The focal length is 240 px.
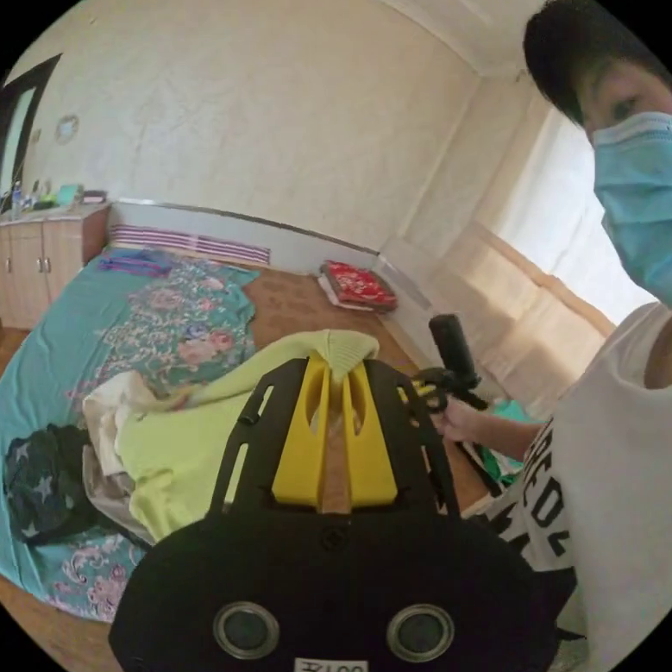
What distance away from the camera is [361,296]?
1.880 m

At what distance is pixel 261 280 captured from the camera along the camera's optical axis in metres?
1.765

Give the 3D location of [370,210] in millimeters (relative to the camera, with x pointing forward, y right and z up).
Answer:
(2056, 309, 1155)

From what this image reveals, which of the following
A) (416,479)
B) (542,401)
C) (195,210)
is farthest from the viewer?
(195,210)

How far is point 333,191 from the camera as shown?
72.92 inches

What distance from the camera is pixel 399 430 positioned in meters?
0.078

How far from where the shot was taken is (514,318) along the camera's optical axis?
1.233 m

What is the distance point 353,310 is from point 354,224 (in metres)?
0.840

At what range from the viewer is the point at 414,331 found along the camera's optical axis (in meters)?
1.824

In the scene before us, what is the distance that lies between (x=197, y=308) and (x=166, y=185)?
3.457ft

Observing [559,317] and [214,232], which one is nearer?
[559,317]

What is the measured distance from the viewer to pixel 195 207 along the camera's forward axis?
5.003ft

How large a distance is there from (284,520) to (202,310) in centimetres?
135.5

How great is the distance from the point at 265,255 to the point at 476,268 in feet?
5.508

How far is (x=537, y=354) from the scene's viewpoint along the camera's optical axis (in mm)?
1098

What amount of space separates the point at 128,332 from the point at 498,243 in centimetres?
217.7

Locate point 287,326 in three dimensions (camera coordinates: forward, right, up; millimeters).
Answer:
(1410, -283, 57)

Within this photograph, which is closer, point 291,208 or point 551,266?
point 551,266

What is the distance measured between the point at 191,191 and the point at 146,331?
1.181 m

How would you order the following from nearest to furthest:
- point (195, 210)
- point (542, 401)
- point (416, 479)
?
point (416, 479)
point (542, 401)
point (195, 210)

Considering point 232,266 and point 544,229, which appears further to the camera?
point 232,266

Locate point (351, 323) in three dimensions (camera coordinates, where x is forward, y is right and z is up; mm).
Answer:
(1752, 112, 95)

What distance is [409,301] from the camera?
1.948 meters
